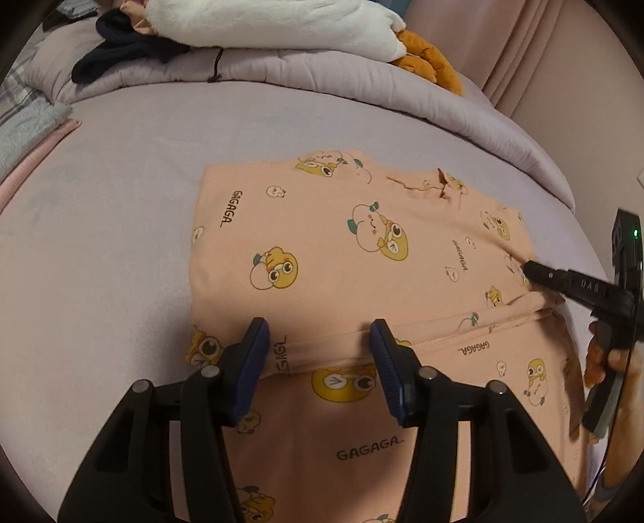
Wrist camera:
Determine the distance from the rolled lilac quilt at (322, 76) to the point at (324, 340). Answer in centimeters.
39.1

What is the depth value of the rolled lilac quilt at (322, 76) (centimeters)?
31.5

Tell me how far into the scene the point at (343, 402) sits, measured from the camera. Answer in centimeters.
10.3

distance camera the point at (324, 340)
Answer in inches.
4.4

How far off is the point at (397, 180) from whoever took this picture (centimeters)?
21.4

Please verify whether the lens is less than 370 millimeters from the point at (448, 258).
yes

